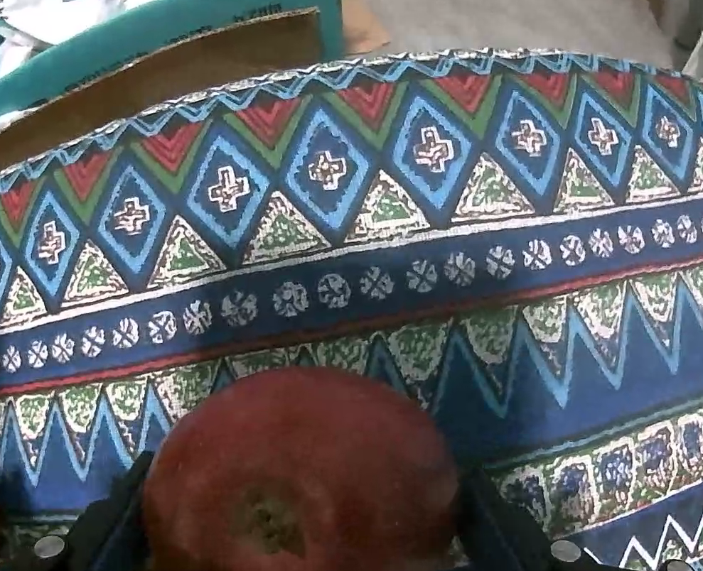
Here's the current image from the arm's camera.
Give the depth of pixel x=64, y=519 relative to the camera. It's 0.116 meters away.
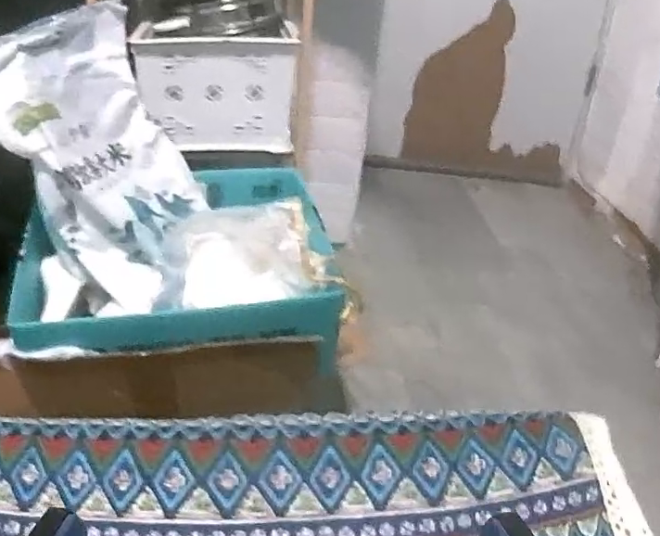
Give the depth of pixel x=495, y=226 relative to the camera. It's 1.526 meters away.
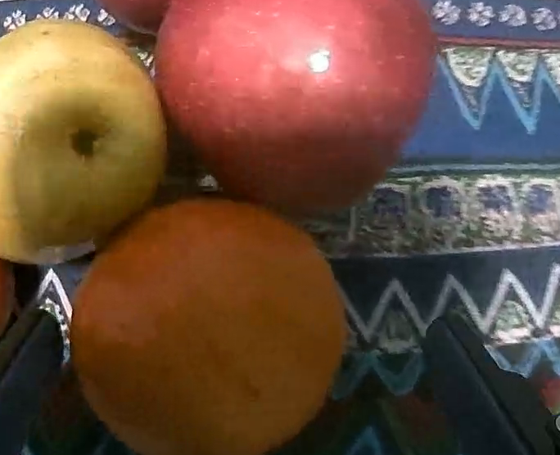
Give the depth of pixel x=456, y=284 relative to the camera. It's 0.148 meters away.
